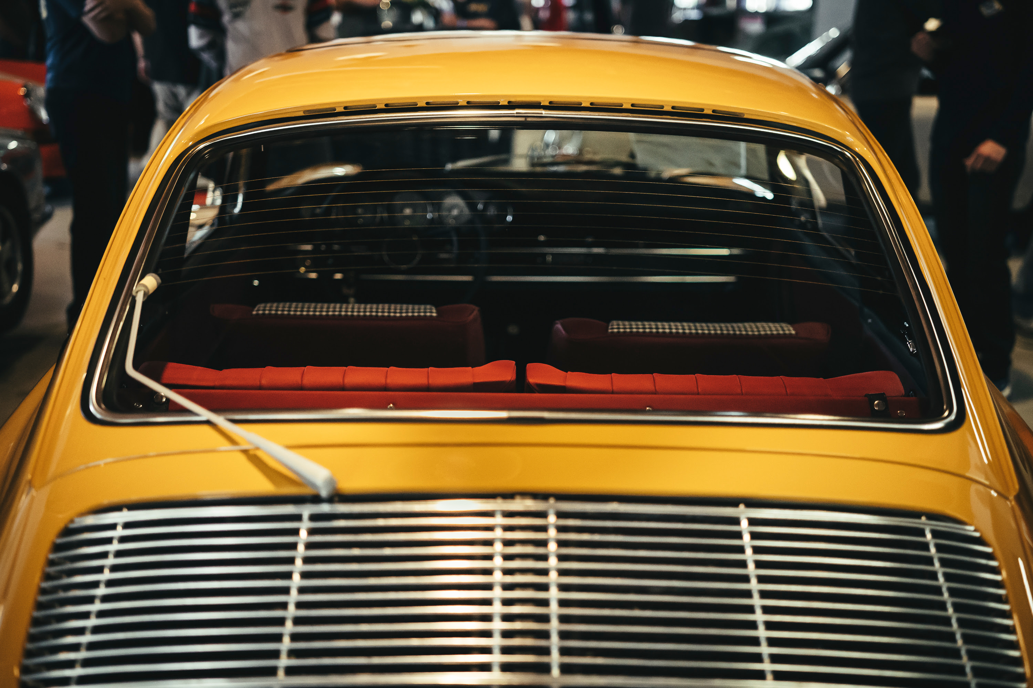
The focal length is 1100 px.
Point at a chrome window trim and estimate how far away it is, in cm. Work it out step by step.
Position in the image: (555, 417)
Edge pixels: (133, 268), (933, 305)
Size in the image = sqrt((933 - 133)^2 + (305 - 268)^2) = 801 px
Real size ≈ 91.2 cm
Depth = focal length * real size / size in the image = 1100 * 91.2 / 801 = 125.2 cm
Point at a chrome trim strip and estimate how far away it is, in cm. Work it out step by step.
Position in the image: (488, 640)
Edge pixels: (25, 661), (1015, 668)
Size in the image = sqrt((1015 - 25)^2 + (668 - 661)^2) = 990 px
Real size ≈ 93.1 cm
Depth = focal length * real size / size in the image = 1100 * 93.1 / 990 = 103.4 cm
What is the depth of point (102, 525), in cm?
109.9
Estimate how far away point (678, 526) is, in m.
1.099
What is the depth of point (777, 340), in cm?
139.2
